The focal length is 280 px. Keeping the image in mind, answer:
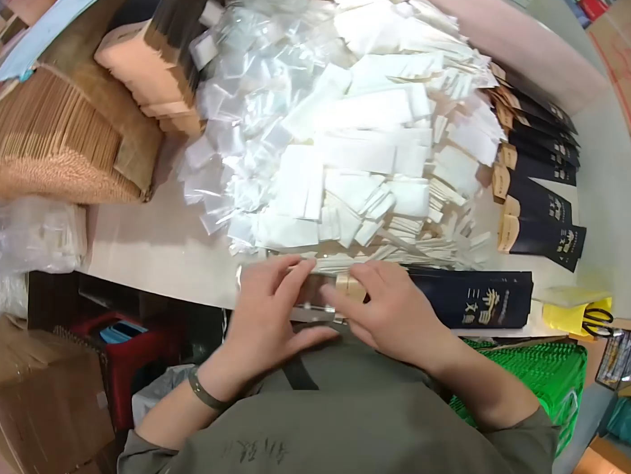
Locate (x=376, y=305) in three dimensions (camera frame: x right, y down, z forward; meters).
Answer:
(0.067, 0.074, 0.292)

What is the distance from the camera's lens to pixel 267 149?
0.38 m

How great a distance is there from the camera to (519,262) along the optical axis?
42.1 centimetres

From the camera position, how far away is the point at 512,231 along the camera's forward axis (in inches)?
16.24

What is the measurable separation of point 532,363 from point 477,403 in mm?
578

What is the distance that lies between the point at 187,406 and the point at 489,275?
1.476 feet

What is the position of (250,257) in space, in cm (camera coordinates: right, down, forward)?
(-10.0, 3.1, 41.3)

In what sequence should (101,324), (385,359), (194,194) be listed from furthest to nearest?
(101,324) > (194,194) > (385,359)

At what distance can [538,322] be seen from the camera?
1.336 feet

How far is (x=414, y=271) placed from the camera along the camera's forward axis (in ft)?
1.20

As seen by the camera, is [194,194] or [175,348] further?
[175,348]

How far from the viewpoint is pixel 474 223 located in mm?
435

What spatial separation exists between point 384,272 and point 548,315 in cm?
42.4

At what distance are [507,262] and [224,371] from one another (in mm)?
492

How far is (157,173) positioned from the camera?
43.1 centimetres

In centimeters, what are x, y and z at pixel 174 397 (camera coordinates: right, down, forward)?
(-16.9, 18.7, 25.6)

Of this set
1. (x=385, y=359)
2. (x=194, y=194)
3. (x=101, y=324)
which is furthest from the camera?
(x=101, y=324)

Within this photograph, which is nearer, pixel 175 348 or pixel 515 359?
pixel 515 359

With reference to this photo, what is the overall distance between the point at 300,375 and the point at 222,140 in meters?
0.34

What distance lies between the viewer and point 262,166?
0.39m

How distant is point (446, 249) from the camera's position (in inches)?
14.92

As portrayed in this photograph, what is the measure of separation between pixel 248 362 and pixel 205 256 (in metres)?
0.20
